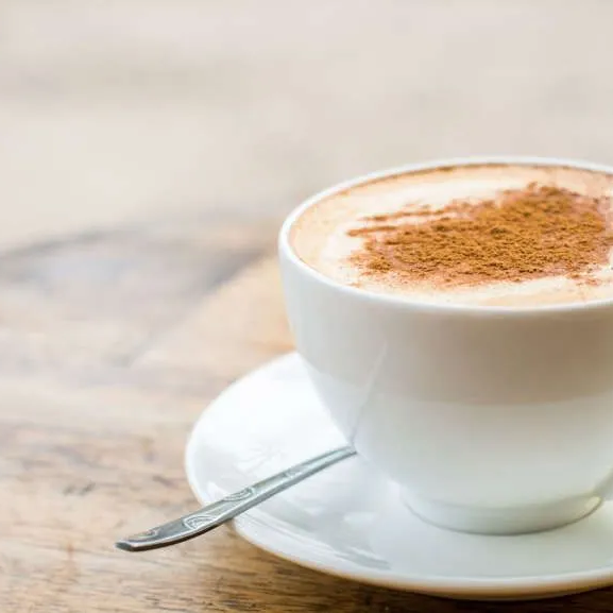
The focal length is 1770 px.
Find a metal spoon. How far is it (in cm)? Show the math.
Pixel: (230, 506)
Edge pixels: (121, 549), (354, 450)
Size in the image = √((354 - 121)² + (549 - 450)²) = 253 px
Real size ≈ 5.5 cm
Distance from the camera = focal length × real size / size in the image = 1770 × 5.5 / 253 = 38.5 cm
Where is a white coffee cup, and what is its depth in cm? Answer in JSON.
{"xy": [527, 380], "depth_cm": 36.5}
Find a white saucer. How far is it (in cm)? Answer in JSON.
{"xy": [478, 563], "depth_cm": 37.8}
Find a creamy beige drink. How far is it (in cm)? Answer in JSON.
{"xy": [500, 236], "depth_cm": 40.3}
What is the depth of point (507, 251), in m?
0.393
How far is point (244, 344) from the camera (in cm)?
51.0
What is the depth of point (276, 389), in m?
0.458
